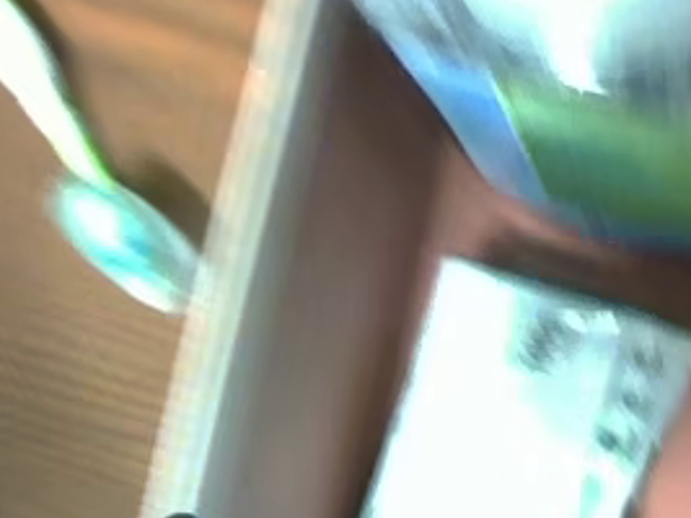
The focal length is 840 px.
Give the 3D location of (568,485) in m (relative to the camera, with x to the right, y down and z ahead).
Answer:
(0.045, 0.045, 0.162)

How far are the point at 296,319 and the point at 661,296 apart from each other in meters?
0.09

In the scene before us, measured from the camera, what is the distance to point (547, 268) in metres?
0.20

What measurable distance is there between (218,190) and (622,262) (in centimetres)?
11.1

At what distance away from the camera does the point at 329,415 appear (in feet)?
0.57

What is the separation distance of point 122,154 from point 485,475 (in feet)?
0.47

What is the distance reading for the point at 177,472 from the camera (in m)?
0.12

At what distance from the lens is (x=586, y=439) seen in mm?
162

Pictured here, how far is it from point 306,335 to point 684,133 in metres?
0.08

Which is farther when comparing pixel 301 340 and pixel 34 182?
pixel 34 182

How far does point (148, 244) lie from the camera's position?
0.22 metres

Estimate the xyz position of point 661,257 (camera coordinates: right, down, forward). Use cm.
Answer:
(7.5, 0.0, 19.2)

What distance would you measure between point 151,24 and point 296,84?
5.56 inches

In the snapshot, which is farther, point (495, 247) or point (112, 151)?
point (112, 151)

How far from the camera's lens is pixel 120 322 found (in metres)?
0.24

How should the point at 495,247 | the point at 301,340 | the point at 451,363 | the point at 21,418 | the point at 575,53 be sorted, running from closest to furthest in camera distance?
the point at 575,53, the point at 301,340, the point at 451,363, the point at 495,247, the point at 21,418

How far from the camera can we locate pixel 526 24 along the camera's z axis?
10.0 centimetres

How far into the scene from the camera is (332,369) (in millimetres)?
168

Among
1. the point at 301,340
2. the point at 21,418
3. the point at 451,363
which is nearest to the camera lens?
the point at 301,340

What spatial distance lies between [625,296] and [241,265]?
4.12 inches

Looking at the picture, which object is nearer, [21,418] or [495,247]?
[495,247]

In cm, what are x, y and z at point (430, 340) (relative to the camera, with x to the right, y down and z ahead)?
(1.9, 1.8, 18.2)

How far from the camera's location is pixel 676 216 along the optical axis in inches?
5.97
